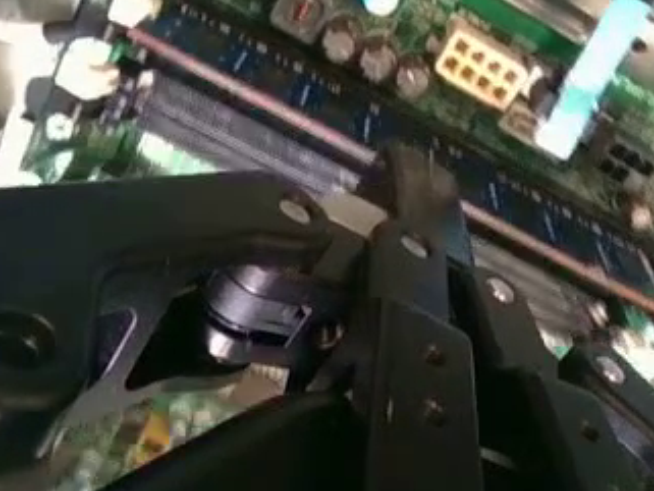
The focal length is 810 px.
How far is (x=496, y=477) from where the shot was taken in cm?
8.8

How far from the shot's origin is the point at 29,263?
80 mm

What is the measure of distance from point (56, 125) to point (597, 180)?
133 millimetres

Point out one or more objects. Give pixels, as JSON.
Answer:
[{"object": "ram", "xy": [257, 113]}]

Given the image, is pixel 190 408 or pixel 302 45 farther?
pixel 190 408

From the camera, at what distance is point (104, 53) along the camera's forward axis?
0.18 m

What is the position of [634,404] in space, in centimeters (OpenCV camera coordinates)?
(4.2, 2.2, 10.8)

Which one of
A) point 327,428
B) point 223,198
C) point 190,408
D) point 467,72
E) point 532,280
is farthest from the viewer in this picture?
point 190,408

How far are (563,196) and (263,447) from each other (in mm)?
133

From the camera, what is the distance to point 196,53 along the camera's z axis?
0.16 meters

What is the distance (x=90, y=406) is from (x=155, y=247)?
2.0cm

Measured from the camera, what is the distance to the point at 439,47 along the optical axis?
0.17m

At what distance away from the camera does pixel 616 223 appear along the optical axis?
0.641ft

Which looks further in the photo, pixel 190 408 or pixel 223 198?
pixel 190 408

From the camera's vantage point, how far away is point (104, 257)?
0.09 m

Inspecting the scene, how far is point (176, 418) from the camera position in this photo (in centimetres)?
24.4

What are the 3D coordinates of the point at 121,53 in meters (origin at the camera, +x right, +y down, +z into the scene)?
(-0.045, -0.042, 0.179)

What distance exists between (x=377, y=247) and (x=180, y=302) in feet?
0.10
